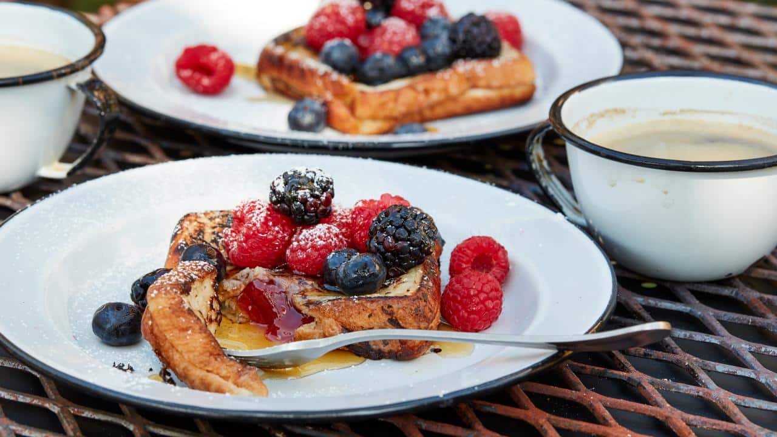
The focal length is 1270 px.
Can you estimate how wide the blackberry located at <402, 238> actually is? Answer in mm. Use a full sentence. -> From the image, the width of the blackberry located at <402, 238> is estimated at 25 millimeters.
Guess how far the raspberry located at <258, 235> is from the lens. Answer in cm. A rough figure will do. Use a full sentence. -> The raspberry located at <258, 235> appears at a camera distance of 50 centimeters.
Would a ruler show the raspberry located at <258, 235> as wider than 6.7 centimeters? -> No
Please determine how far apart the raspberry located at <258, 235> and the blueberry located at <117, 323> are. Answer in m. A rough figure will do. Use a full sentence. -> In the real scene, the raspberry located at <258, 235> and the blueberry located at <117, 323> are separated by 0.07 meters, point to point.
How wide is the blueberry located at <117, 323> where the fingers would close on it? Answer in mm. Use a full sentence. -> To grasp the blueberry located at <117, 323>, the gripper must open about 18 millimeters.
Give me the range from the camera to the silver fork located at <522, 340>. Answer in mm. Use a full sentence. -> The depth of the silver fork located at <522, 340> is 436 millimeters.
